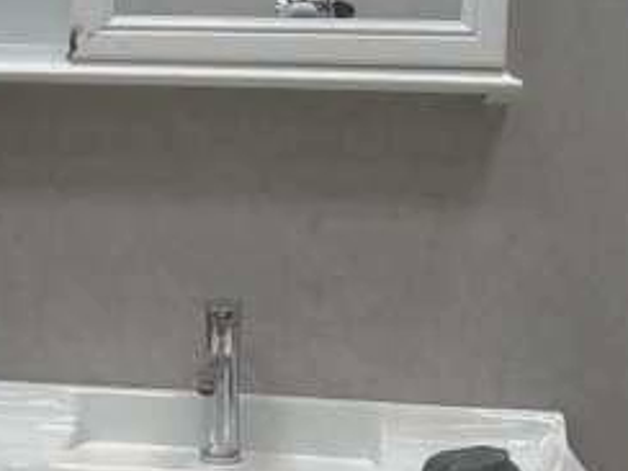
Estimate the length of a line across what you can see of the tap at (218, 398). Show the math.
True size ≈ 19.6 cm
Endpoints: (218, 299), (218, 464)
Apparent size = 464 − 299 = 165 px
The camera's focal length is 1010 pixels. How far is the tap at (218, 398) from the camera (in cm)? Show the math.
Distance = focal length × true size ÷ apparent size = 1010 × 19.6 ÷ 165 = 120.0 cm
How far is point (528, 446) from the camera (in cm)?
117.7
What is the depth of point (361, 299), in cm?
123.1
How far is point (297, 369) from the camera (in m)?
1.25
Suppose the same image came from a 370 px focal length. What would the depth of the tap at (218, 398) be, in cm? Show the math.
Distance = focal length × true size ÷ apparent size = 370 × 19.6 ÷ 165 = 44.0 cm
